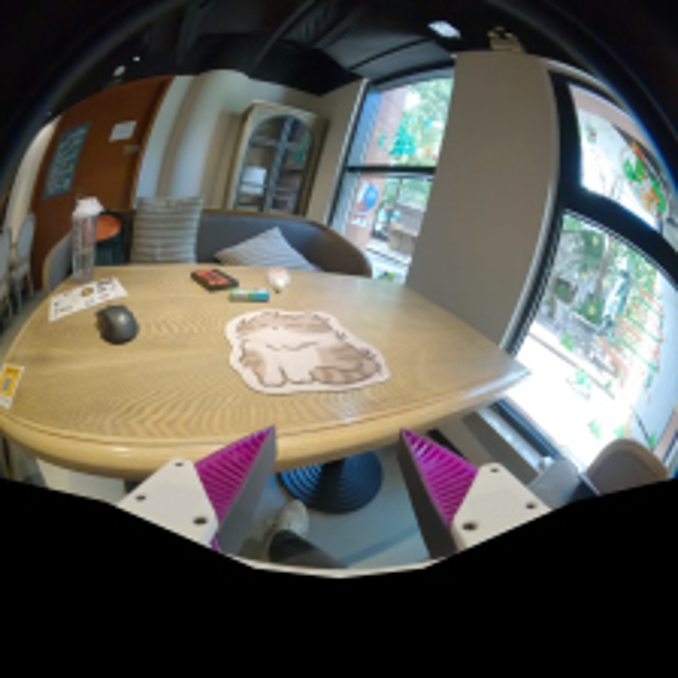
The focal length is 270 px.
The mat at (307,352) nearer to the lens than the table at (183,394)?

no

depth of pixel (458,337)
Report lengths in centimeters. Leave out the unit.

66.7

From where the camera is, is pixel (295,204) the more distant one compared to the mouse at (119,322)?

yes

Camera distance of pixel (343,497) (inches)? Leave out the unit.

38.0

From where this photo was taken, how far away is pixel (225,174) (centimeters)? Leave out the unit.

217.4

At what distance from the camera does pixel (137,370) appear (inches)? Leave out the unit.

10.5

